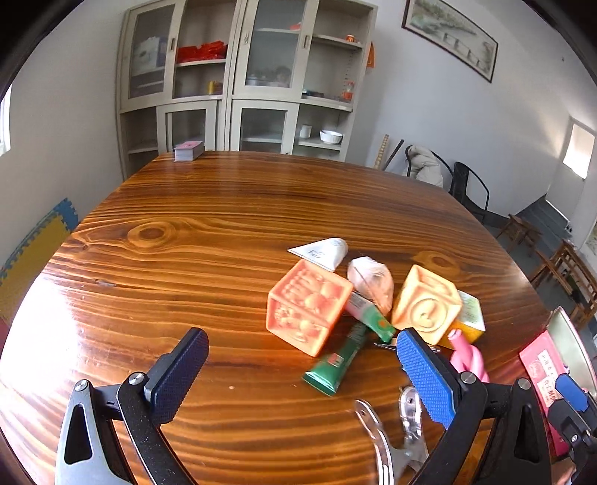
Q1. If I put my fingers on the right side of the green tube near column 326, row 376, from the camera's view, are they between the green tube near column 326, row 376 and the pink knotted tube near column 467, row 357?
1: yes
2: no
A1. 1

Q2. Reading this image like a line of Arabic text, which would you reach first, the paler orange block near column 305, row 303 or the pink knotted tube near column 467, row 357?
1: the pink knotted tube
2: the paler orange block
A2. 1

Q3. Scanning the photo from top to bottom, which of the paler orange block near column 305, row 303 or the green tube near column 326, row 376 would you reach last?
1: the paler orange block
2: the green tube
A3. 2

